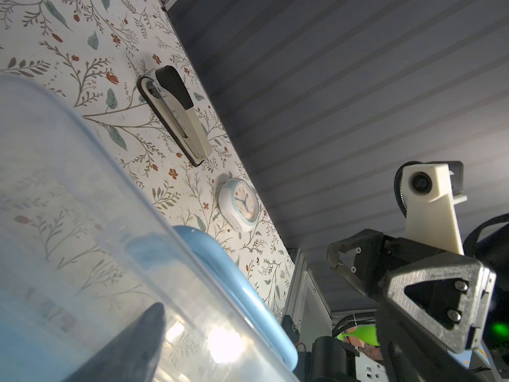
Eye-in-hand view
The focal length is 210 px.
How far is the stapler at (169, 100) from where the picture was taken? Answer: 13.9 inches
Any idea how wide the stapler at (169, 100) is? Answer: 2.3 inches
